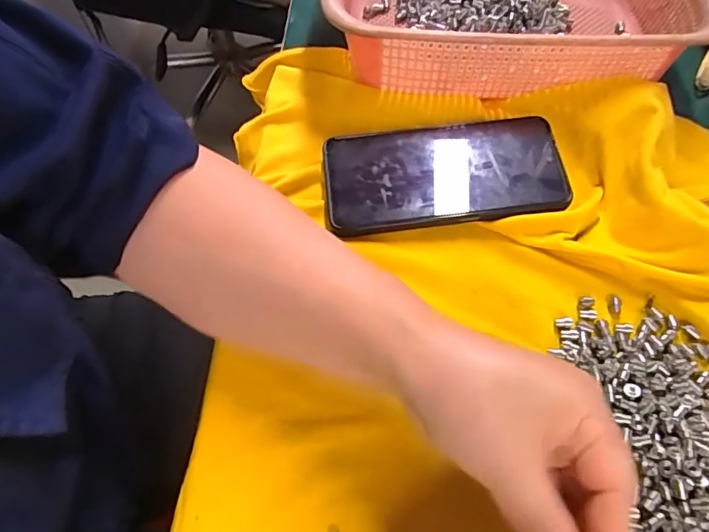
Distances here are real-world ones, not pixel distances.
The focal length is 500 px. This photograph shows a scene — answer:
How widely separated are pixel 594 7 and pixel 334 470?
18.16 inches

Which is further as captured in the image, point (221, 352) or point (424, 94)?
point (424, 94)

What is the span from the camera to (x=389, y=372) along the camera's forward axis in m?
0.217

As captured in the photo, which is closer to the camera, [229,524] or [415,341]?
[415,341]

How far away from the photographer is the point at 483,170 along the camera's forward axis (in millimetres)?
339

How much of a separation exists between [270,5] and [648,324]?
3.124 feet

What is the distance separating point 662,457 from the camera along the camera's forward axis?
24.9 centimetres

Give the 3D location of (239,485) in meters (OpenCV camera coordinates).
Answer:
(-0.057, 0.110, 0.258)

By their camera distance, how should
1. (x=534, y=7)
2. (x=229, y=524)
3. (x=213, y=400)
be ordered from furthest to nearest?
(x=534, y=7) > (x=213, y=400) > (x=229, y=524)

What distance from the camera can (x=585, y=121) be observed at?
13.51 inches

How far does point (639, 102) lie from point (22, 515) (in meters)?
0.401

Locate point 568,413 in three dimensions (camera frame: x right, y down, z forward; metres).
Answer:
(0.084, 0.058, 0.191)

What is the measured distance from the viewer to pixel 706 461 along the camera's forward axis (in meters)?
0.247

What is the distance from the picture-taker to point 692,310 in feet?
0.960

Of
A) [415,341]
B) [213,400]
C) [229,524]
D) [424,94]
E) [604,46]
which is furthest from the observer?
[424,94]

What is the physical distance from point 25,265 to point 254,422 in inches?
5.18

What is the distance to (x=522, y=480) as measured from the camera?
0.190 metres

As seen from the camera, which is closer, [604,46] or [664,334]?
[664,334]

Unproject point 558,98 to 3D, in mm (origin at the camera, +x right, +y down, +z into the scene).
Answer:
(152, -124, 363)

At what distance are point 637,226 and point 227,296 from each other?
0.258 m

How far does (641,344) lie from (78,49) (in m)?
0.331

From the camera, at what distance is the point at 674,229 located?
0.296m

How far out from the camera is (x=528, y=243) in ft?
1.052
